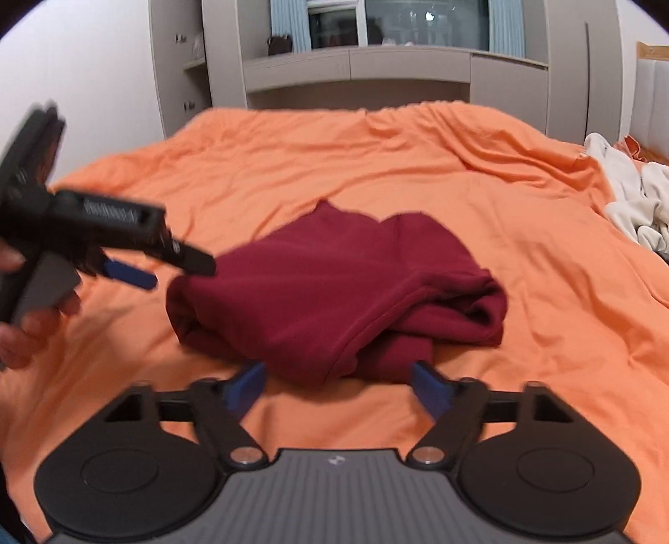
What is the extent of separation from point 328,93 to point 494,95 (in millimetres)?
1041

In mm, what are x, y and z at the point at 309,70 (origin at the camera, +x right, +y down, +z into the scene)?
(-175, -1308, 1500)

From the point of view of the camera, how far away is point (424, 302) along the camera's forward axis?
0.650 ft

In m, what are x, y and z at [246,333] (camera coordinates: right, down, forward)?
(-0.058, 0.026, 0.189)

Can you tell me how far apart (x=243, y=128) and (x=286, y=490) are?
1358 mm

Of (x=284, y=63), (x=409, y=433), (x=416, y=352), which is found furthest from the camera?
(x=284, y=63)

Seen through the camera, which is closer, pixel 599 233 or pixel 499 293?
pixel 499 293

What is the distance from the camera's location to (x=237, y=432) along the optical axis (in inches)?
2.52

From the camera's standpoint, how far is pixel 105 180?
0.718 meters

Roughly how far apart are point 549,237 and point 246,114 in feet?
4.283

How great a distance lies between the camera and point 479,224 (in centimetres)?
44.1

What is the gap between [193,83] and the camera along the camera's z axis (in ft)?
5.810

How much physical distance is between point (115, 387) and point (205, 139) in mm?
1207

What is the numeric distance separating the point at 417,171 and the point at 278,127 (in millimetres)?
663

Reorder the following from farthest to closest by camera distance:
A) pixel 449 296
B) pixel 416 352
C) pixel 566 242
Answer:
pixel 566 242 > pixel 449 296 > pixel 416 352

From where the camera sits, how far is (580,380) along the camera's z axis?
0.201 m

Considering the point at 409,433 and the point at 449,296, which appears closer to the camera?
the point at 409,433

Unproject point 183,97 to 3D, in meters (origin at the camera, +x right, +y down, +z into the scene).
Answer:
(-1.135, -1.419, 1.735)

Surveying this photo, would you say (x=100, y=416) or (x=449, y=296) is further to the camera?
(x=449, y=296)

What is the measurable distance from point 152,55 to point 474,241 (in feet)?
7.478

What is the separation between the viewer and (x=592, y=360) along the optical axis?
0.214 meters

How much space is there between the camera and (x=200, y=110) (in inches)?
76.03

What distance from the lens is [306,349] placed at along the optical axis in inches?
6.30
